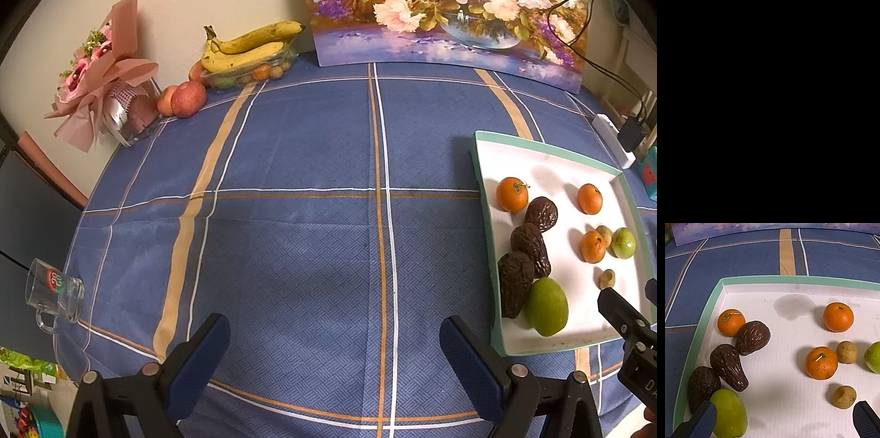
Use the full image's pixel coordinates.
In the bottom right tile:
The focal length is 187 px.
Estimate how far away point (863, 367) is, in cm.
21.0
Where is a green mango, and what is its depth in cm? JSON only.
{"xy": [730, 415], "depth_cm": 15.9}
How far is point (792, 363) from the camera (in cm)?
21.6
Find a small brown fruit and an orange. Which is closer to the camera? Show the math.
Small brown fruit: at (844, 396), depth ≈ 17.5 cm
Orange: at (730, 322), depth ≈ 21.6 cm
Compare the depths: 17.5 < 21.6
Closer: small brown fruit
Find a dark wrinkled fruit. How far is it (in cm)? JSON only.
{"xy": [702, 385], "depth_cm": 17.7}
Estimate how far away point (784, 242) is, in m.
0.345
